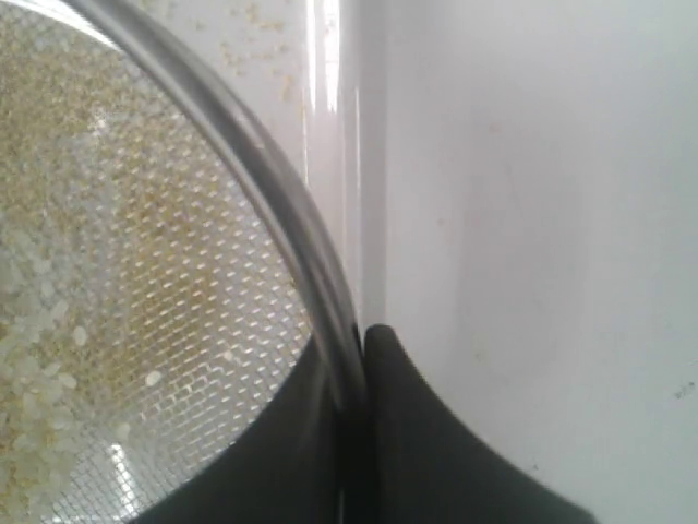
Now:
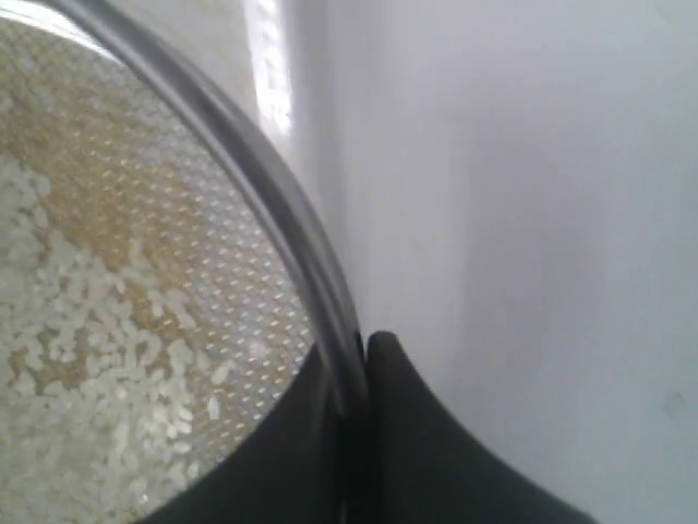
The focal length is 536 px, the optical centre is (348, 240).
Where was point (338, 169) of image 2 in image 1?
[376, 173]
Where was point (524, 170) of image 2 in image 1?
[563, 177]
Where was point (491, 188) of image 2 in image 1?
[529, 194]
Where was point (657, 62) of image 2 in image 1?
[697, 73]
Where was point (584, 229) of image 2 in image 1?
[620, 236]
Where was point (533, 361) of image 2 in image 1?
[566, 365]
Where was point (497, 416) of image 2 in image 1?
[529, 418]
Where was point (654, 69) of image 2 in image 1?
[694, 80]
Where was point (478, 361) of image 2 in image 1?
[511, 365]
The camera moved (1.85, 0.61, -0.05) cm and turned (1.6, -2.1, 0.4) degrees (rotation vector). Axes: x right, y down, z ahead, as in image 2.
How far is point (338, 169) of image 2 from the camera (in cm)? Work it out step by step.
Same point in image 1: (376, 173)
Lens distortion: small
Corrected for the turn = (376, 173) rotated by (-1.6, 2.1, -0.4) degrees = (395, 188)
Parallax in x = 395 - 338 = 57 px
Pixels from centre = 395 - 348 = 47 px
Depth = (focal length × move right - pixels from centre × move ahead) / parallax = (536 × 1.85 - 47 × (-0.05)) / 57 = (991.6 - (-2.35)) / 57 = 993.95 / 57 = 17.4 cm
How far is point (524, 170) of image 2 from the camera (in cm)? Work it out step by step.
Same point in image 1: (563, 177)
Lens distortion: small
Corrected for the turn = (563, 177) rotated by (-1.6, 2.1, -0.4) degrees = (585, 190)
Parallax in x = 585 - 524 = 61 px
Pixels from centre = 585 - 348 = 237 px
Depth = (focal length × move right - pixels from centre × move ahead) / parallax = (536 × 1.85 - 237 × (-0.05)) / 61 = (991.6 - (-11.85)) / 61 = 1003.45 / 61 = 16.4 cm
